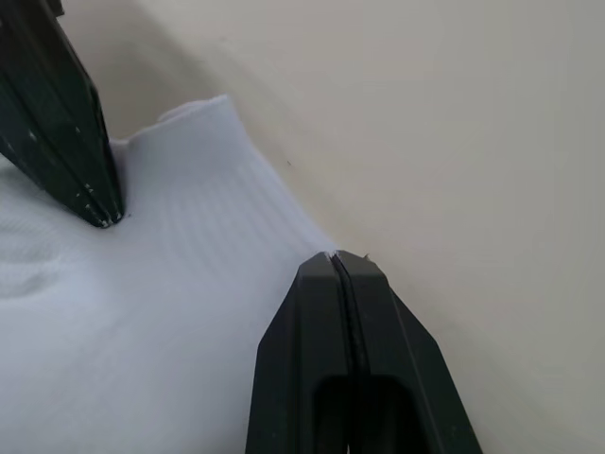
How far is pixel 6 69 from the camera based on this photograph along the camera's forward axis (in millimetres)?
95

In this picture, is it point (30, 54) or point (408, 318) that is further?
point (30, 54)

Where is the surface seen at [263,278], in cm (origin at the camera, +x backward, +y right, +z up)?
(-10.0, -1.1, -1.4)

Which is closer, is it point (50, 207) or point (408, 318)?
point (408, 318)

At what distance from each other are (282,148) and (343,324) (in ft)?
0.270

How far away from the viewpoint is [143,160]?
0.116 meters

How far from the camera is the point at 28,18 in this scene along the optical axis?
96 mm

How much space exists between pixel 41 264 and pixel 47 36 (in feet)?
0.204

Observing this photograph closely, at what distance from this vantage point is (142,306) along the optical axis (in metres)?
0.094

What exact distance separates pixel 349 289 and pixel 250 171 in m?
0.059

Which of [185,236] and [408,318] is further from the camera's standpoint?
[185,236]

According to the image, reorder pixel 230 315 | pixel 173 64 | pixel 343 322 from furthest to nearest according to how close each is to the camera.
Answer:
pixel 173 64, pixel 230 315, pixel 343 322

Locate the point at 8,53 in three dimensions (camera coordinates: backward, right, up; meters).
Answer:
(-0.094, -0.076, 0.045)

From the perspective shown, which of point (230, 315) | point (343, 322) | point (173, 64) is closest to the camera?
point (343, 322)

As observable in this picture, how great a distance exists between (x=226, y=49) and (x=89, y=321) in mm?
127

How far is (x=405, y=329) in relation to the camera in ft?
0.216

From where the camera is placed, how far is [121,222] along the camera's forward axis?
0.354 ft

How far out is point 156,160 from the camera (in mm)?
116

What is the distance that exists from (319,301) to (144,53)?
147 mm

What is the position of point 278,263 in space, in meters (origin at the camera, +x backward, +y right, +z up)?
(-0.102, -0.007, -0.010)

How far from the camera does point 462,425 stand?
0.179 feet

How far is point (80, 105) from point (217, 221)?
49 mm

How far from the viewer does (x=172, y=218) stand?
0.109 meters
